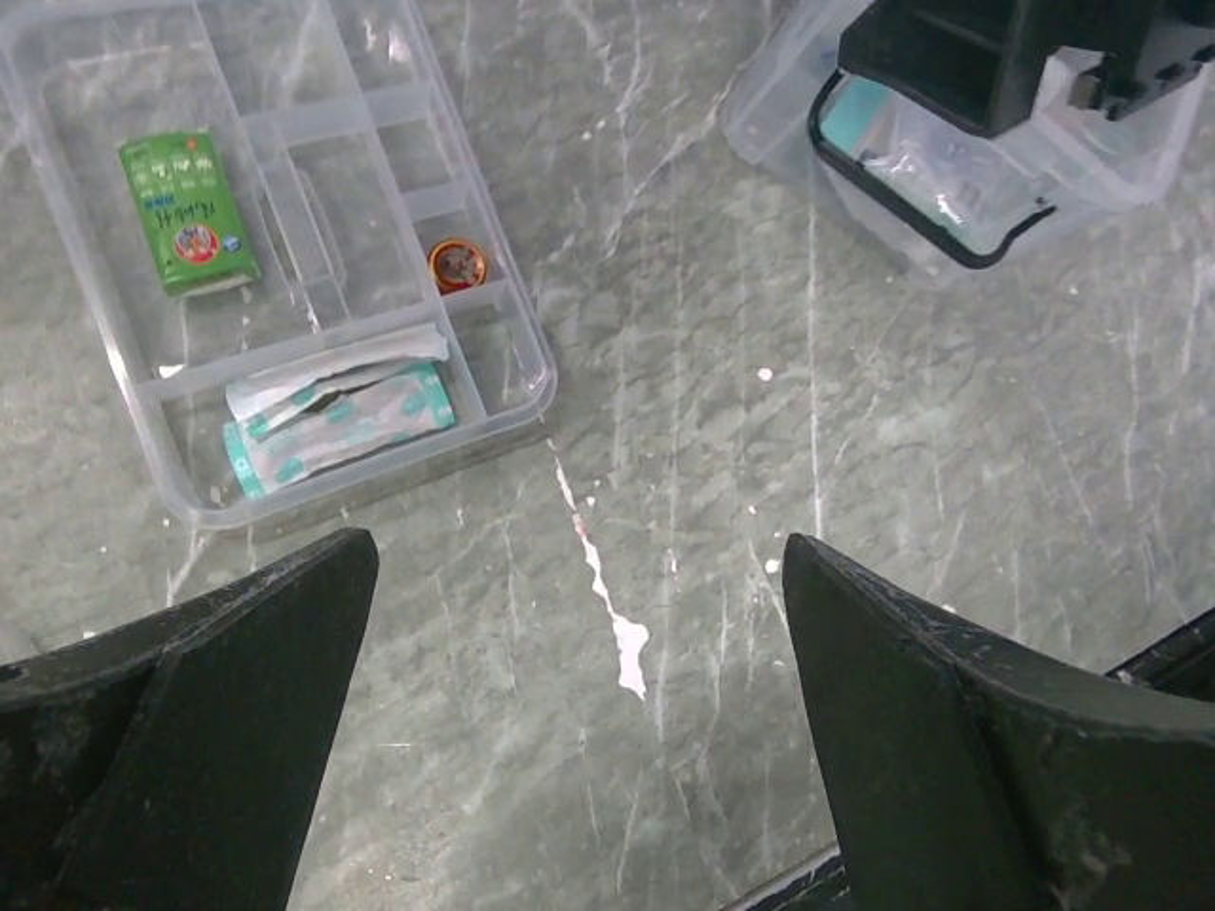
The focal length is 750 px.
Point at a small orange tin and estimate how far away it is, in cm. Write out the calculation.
Position in the image: (456, 262)
Edges: (432, 271), (485, 256)
Apparent size = sqrt((485 - 432)^2 + (271 - 256)^2) = 55 px
Real size ≈ 2.5 cm
Distance = focal length * real size / apparent size = 750 * 2.5 / 55 = 34.1 cm
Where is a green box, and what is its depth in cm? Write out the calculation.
Position in the image: (186, 209)
Edges: (162, 134), (214, 289)
Apparent size = sqrt((214 - 162)^2 + (289 - 134)^2) = 163 px
Real size ≈ 5.9 cm
Distance = focal length * real size / apparent size = 750 * 5.9 / 163 = 27.1 cm
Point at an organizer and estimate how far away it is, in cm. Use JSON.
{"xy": [538, 371], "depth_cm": 33.6}
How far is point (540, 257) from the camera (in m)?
0.344
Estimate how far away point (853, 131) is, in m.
0.357
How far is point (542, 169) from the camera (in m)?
0.349
